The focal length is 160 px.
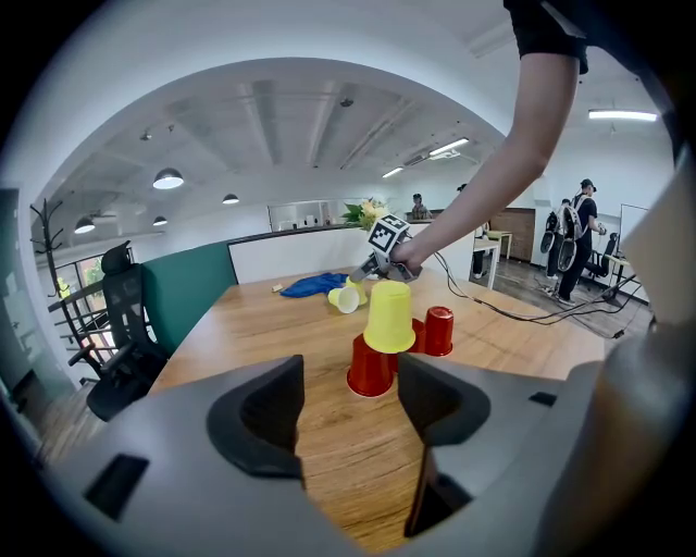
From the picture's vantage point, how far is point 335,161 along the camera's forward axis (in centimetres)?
481.0

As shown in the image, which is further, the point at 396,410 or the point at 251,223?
the point at 251,223

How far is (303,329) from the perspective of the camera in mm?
384

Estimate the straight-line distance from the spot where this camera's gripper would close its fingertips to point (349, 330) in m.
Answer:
0.272

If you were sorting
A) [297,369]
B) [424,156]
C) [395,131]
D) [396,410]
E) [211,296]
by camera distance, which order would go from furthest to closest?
[424,156] > [395,131] > [211,296] > [396,410] > [297,369]

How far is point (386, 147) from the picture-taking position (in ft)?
12.938

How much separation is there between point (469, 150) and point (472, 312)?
5255mm

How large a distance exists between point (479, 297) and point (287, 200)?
5.724 m

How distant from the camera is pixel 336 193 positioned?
5.354 metres

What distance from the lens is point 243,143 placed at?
283.0 cm

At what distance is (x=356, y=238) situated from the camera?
34.52 inches

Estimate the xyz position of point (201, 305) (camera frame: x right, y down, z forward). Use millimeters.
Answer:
(-807, 156, 719)

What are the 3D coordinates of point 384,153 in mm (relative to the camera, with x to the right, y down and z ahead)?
(1120, -3819, 4326)

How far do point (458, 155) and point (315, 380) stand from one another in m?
5.381

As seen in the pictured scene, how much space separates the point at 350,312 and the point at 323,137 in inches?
187.19

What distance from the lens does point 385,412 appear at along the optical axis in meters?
0.182

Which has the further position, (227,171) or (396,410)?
(227,171)

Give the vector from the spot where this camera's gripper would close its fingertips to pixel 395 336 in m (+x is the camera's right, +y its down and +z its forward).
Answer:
(0.049, 0.019, 0.078)

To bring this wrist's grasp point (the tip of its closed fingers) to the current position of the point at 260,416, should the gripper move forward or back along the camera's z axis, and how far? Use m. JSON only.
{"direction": "back", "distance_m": 0.051}

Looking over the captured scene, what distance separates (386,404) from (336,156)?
585.0cm

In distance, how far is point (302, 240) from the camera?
31.25 inches

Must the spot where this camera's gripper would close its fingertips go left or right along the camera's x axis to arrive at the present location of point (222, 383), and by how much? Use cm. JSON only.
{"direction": "left", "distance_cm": 6.8}

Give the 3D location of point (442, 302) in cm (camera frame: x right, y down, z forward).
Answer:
(28.0, 7.8, 44.8)

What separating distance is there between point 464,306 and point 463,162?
18.513 feet

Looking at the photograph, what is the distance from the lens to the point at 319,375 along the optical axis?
0.251m

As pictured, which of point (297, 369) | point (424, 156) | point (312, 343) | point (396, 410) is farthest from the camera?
point (424, 156)

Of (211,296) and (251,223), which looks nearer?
(211,296)
